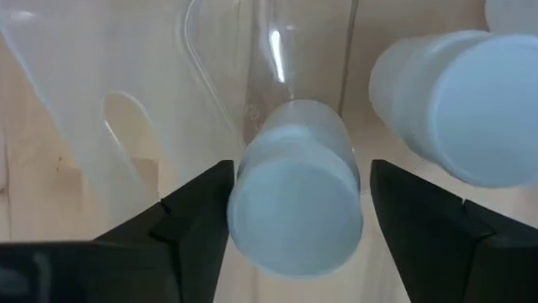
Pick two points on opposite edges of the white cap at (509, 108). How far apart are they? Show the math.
Real span ≈ 3.5 cm
Opposite edges: (502, 186), (516, 34)
Apparent span = √((516 - 502)² + (186 - 34)²) = 153 px
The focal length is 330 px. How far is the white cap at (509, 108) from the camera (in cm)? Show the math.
Depth = focal length × real span / apparent span = 330 × 3.5 / 153 = 7.5 cm
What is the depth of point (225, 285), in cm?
18.0
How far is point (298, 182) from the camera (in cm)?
8.0
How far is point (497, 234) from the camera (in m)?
0.06
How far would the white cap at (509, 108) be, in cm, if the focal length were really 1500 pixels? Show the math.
Depth = focal length × real span / apparent span = 1500 × 3.5 / 153 = 34.3 cm
